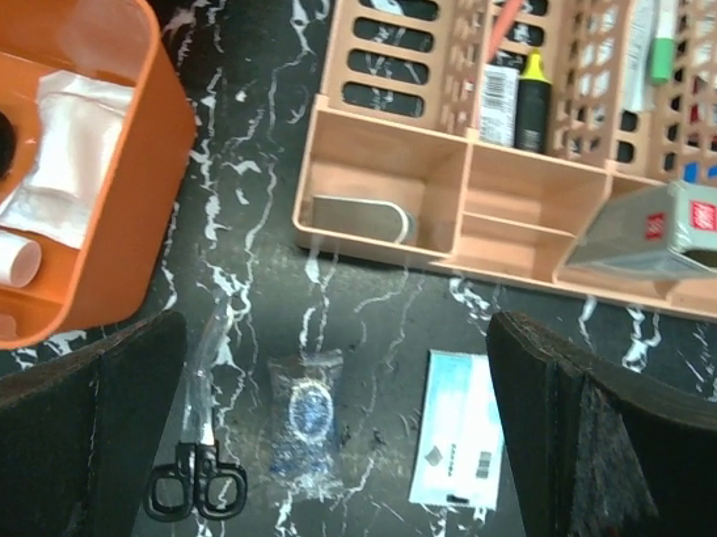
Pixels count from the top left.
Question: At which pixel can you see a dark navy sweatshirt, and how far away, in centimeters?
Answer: Dark navy sweatshirt not visible

Question: How distant is the spot at (662, 115) from the spot at (104, 292) (centimeters)?
Answer: 37.9

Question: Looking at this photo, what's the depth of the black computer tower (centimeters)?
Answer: Not in frame

Question: Find a white gauze packet and give the pixel.
Answer: (62, 159)

Question: Tell me how far into the scene the spot at (81, 370) sits, measured from the camera. I need it in centimeters.
Answer: 9.4

